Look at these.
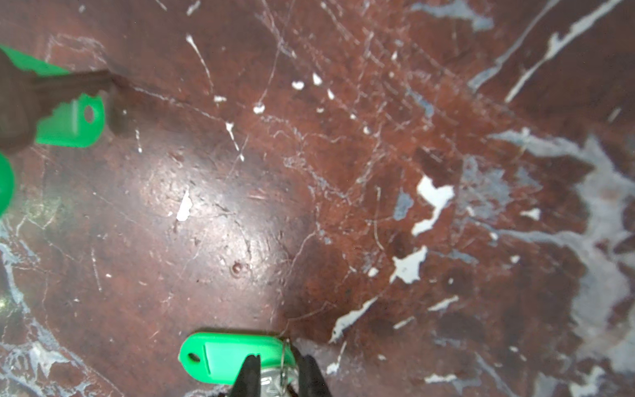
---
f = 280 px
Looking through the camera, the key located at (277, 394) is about 11 centimeters away.
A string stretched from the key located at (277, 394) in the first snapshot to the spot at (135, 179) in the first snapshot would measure 10 centimeters.
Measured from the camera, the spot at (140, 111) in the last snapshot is 10 centimeters away.
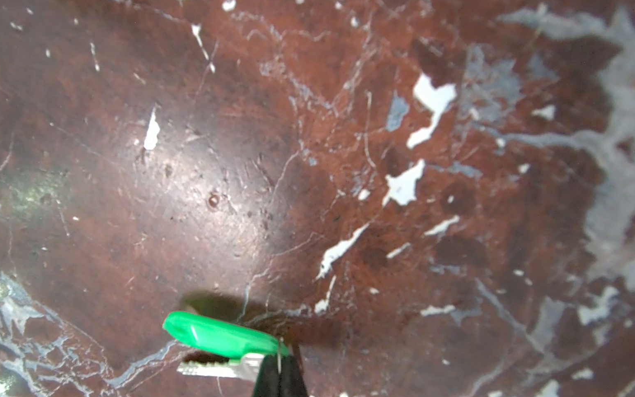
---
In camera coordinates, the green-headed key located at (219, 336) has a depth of 10 centimeters.
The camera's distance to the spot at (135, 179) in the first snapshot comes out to 10 centimeters.
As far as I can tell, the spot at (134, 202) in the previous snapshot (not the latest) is 10 centimeters from the camera.
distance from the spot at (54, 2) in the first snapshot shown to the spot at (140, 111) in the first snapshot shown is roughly 5 centimeters
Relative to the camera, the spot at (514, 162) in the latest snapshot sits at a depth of 9 centimeters.
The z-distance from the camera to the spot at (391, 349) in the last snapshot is 10 centimeters.
